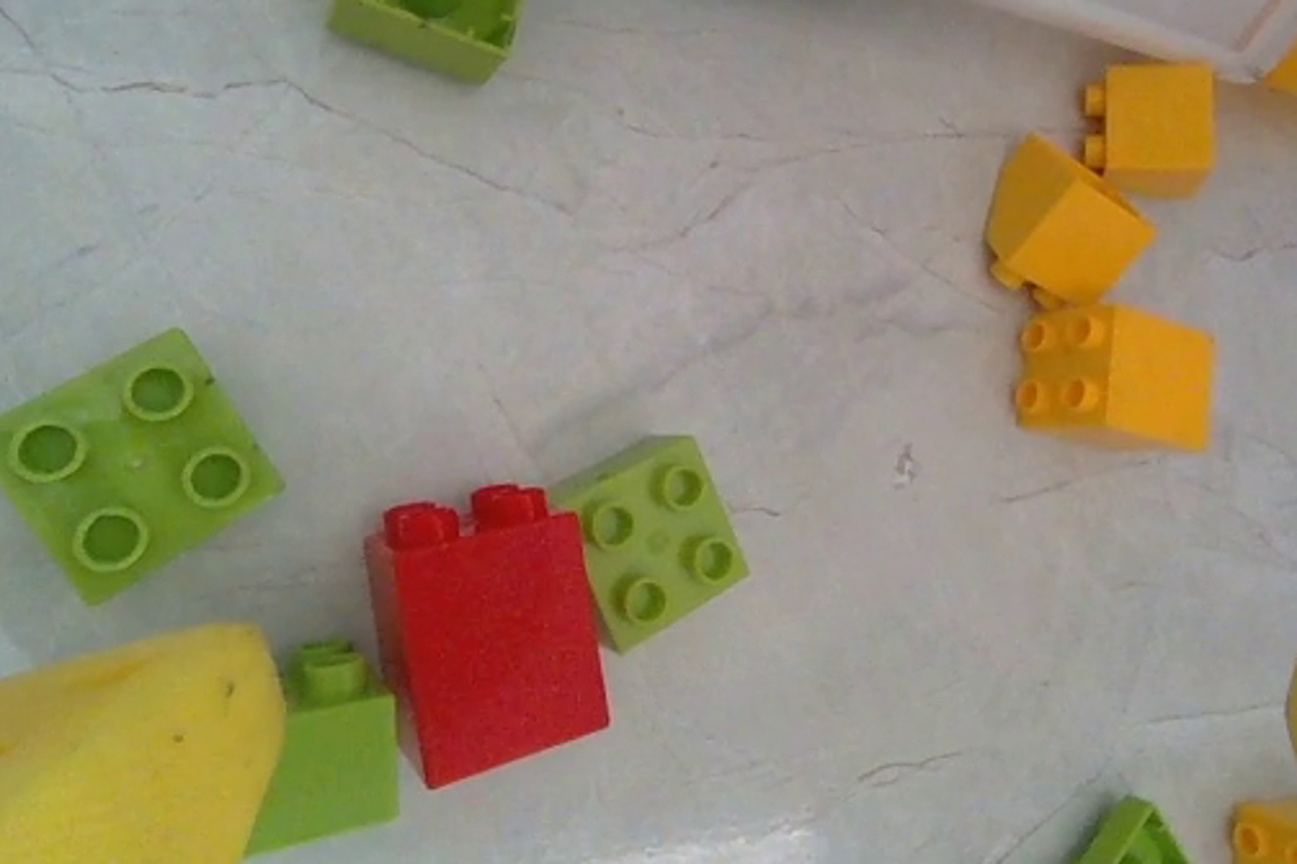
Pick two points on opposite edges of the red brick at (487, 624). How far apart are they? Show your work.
Actual size ≈ 3.9 cm
Opposite edges: (467, 528), (516, 758)
Size in pixels = √((516 − 467)² + (758 − 528)²) = 235 px
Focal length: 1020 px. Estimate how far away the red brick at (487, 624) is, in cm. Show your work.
Distance from the camera = focal length × actual size ÷ size in pixels = 1020 × 3.9 ÷ 235 = 16.9 cm
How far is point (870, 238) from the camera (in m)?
0.256
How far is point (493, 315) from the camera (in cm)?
20.6
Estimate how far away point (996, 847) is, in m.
0.253
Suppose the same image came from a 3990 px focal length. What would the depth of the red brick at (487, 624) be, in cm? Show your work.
Distance from the camera = focal length × actual size ÷ size in pixels = 3990 × 3.9 ÷ 235 = 66.2 cm
